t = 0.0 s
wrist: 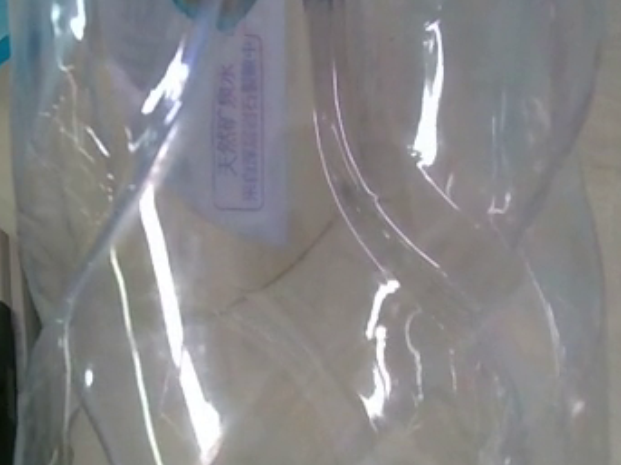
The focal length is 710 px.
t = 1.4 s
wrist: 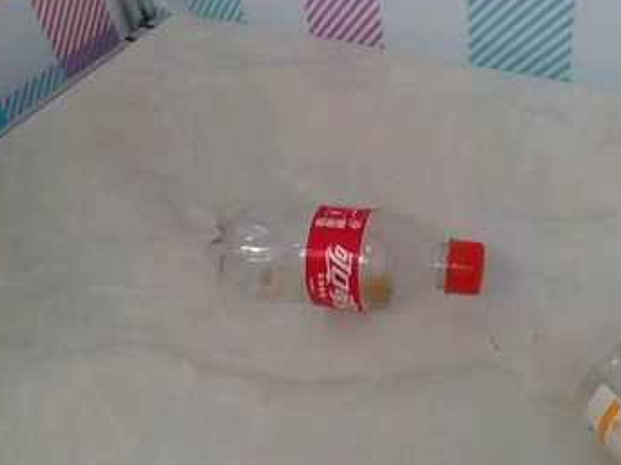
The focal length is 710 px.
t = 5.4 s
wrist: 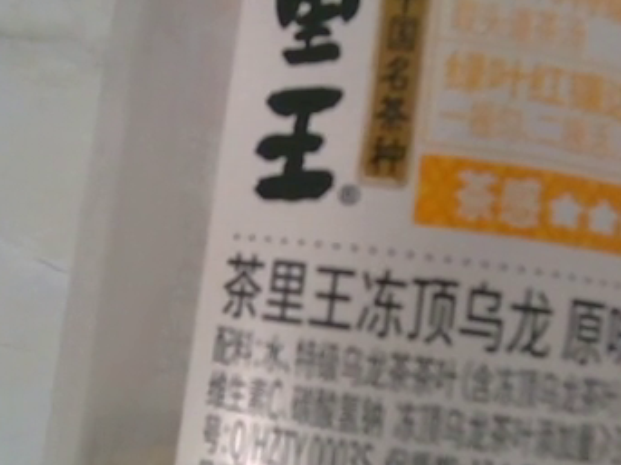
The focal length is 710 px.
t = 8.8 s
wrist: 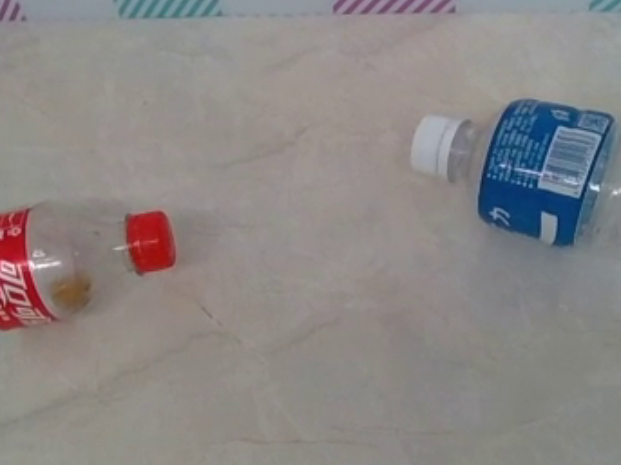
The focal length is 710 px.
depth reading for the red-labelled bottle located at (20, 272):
331 mm
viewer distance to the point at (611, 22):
461 mm
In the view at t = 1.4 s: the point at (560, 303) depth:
405 mm
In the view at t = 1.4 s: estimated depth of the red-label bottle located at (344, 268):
390 mm
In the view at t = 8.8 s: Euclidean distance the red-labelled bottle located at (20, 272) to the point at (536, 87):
310 mm
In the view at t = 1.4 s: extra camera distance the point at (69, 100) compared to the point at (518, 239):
255 mm
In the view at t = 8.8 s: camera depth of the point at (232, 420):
324 mm
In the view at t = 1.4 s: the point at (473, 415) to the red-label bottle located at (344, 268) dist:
102 mm
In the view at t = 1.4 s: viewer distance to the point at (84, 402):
418 mm
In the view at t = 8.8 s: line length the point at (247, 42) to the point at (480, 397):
309 mm
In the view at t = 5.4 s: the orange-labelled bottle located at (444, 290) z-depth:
53 mm
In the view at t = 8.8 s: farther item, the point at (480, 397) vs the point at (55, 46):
The point at (55, 46)
